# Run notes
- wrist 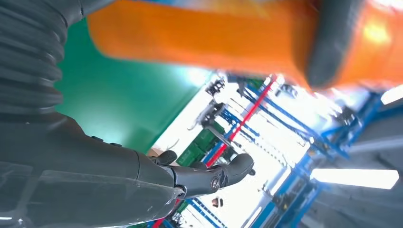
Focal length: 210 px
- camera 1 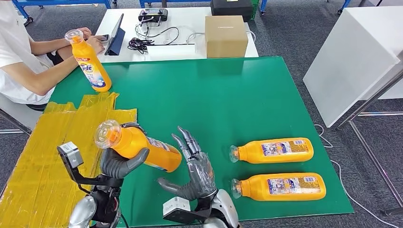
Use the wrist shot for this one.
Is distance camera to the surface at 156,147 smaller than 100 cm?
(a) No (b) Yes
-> b
